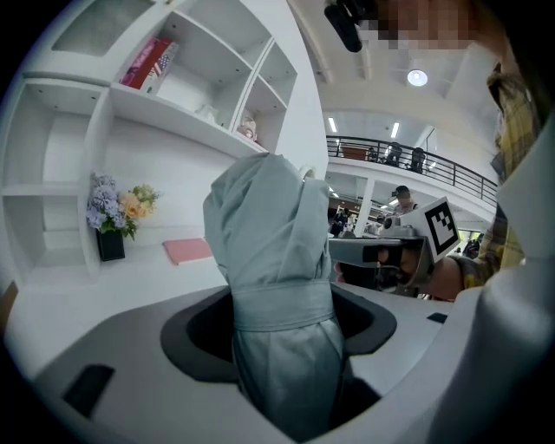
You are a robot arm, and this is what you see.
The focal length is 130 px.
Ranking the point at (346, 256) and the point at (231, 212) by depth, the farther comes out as the point at (346, 256).
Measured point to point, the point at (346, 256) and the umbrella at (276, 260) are 101 millimetres apart.
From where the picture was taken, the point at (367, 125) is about 3458 millimetres away.
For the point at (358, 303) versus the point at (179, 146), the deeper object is the point at (179, 146).
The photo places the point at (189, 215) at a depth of 574 millimetres.
